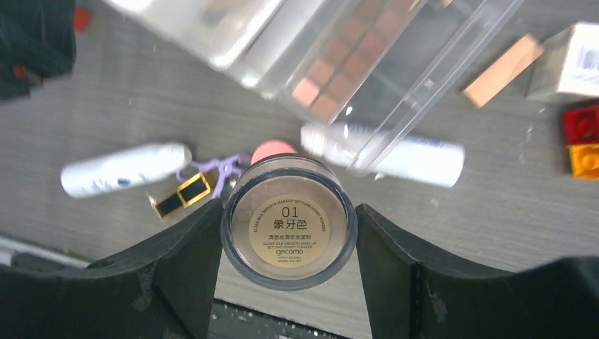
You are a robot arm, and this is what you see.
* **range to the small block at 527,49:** 0.29m
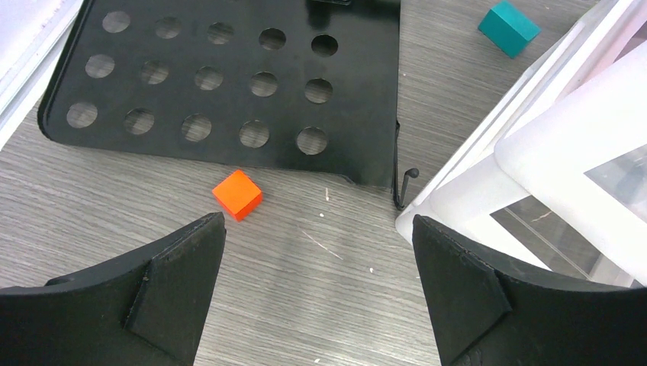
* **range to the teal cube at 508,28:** 0.32m
